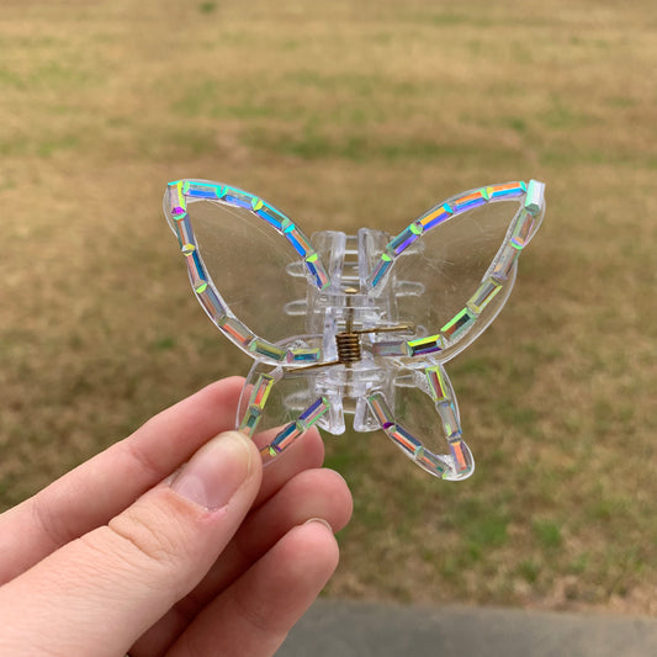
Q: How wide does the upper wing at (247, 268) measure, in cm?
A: 2.6 centimetres.
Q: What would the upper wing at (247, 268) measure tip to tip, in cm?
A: 4.6 centimetres.
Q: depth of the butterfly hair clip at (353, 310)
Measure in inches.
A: 7.9 inches.
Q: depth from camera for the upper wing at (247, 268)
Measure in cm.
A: 20.0 centimetres.
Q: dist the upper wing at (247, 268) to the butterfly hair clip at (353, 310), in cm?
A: 2.5 centimetres.
